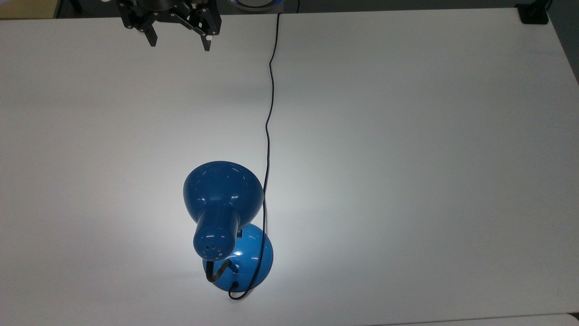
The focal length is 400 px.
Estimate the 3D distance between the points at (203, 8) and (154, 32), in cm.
13.7
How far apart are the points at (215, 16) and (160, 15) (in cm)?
8.2
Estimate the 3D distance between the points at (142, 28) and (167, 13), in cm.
6.5
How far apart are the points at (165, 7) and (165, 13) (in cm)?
4.6
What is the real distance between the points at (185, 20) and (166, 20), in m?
0.033
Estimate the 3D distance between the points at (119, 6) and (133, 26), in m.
0.043
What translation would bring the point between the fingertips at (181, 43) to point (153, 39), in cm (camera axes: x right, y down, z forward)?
-4.4, -0.3, -1.1
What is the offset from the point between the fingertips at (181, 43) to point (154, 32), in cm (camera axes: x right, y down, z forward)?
-4.3, -1.7, -0.9
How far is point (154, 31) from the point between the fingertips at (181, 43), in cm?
4.7
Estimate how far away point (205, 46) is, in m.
0.675
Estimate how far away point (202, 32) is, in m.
0.639
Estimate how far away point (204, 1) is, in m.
0.593
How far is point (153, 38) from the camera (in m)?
0.679
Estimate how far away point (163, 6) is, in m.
0.564
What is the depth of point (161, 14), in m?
0.613
